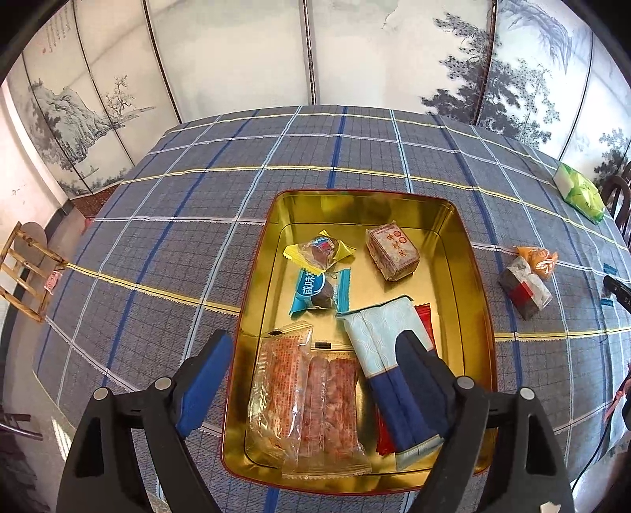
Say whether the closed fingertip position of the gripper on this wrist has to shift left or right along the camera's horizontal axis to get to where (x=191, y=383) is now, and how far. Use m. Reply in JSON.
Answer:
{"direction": "left", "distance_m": 0.041}

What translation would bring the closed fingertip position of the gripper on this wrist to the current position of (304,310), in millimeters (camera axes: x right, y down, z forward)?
(-8, 1, 75)

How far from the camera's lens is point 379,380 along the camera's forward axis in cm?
14.3

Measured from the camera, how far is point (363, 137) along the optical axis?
368 millimetres

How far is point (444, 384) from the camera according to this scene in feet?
0.217

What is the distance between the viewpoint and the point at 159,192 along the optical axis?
0.331 meters

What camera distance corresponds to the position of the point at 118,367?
17.8 centimetres

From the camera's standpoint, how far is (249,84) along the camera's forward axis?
0.562m

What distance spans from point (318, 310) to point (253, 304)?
0.058 metres

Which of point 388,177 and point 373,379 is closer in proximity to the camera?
point 373,379

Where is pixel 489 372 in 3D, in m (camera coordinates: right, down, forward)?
(0.121, 0.072, 0.124)

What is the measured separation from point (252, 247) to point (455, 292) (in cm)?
20.9

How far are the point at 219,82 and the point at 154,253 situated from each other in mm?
639

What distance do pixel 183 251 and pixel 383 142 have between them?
346 millimetres

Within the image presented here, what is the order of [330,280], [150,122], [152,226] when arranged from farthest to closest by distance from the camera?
[150,122] → [152,226] → [330,280]

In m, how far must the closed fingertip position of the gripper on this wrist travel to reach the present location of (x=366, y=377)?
0.055

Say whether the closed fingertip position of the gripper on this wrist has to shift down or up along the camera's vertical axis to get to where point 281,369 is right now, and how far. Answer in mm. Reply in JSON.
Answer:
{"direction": "down", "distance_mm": 31}

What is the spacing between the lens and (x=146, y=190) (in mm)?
343

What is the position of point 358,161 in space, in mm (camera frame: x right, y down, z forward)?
(64, -154, 324)

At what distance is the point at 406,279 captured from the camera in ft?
0.706

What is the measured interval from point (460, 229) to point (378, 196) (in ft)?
0.270

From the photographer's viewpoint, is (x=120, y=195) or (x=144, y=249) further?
(x=120, y=195)

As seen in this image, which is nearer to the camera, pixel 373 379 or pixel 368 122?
pixel 373 379

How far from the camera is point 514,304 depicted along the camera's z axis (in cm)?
18.7

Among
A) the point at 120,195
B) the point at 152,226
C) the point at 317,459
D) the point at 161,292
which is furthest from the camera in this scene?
the point at 120,195

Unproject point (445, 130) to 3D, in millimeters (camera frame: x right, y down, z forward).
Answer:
(269, -282, 387)

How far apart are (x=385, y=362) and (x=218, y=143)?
0.459 metres
